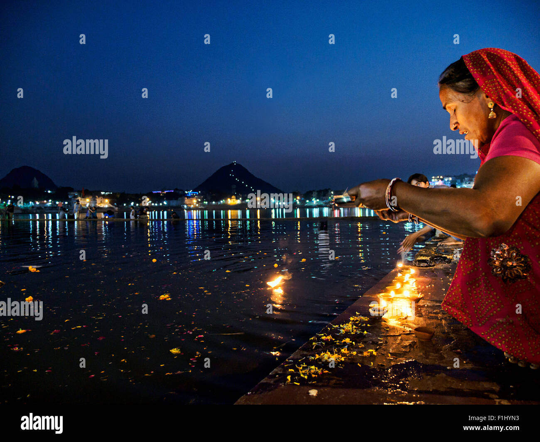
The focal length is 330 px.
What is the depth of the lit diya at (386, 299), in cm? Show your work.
Edge pixels: (377, 295), (395, 295)
Actual size ≈ 20.8 cm
Size in the image = 395 - 377 = 18 px
Distance = focal length × actual size / size in the image = 330 × 20.8 / 18 = 381.3 cm
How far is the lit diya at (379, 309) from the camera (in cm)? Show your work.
Edge pixels: (368, 309), (387, 309)
Actual size ≈ 22.5 cm
Size in the image = 387 - 368 = 19 px
Distance = focal length × actual size / size in the image = 330 × 22.5 / 19 = 390.8 cm
